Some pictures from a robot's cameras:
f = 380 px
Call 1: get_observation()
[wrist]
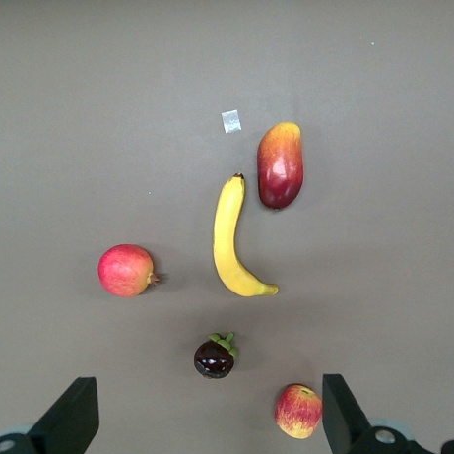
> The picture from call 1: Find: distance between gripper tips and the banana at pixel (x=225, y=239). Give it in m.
0.393
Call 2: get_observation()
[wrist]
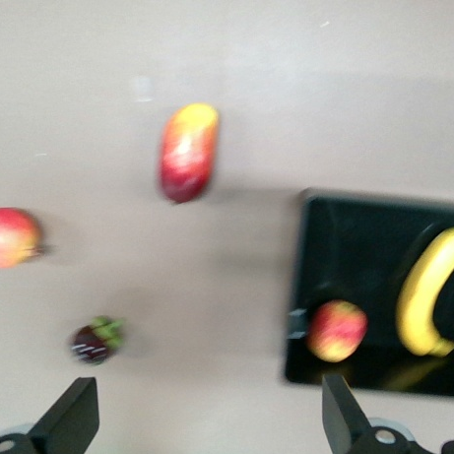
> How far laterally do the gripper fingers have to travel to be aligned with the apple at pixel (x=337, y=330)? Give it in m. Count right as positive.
0.140
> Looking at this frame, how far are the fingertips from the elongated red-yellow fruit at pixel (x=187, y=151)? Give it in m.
0.322
